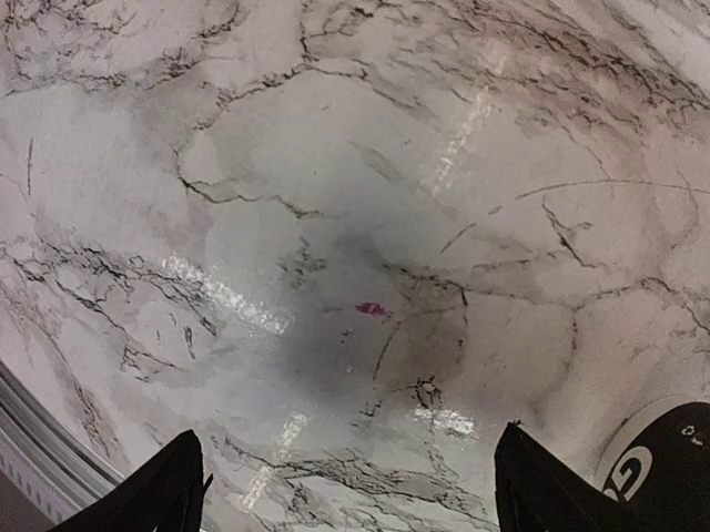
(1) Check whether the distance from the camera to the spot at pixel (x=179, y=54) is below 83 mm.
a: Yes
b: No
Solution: b: No
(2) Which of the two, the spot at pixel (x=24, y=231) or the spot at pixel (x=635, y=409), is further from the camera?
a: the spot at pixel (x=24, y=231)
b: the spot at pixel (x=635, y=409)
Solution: a: the spot at pixel (x=24, y=231)
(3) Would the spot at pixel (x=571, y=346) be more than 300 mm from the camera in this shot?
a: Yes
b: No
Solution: b: No
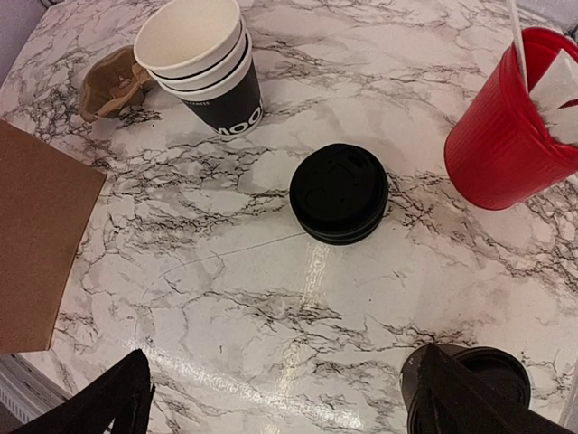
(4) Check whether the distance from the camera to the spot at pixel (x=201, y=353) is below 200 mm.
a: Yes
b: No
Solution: b: No
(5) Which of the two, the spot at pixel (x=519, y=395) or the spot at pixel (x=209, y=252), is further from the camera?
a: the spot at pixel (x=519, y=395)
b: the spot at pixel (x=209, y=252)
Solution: b: the spot at pixel (x=209, y=252)
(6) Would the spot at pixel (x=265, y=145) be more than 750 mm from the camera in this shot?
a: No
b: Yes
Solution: a: No
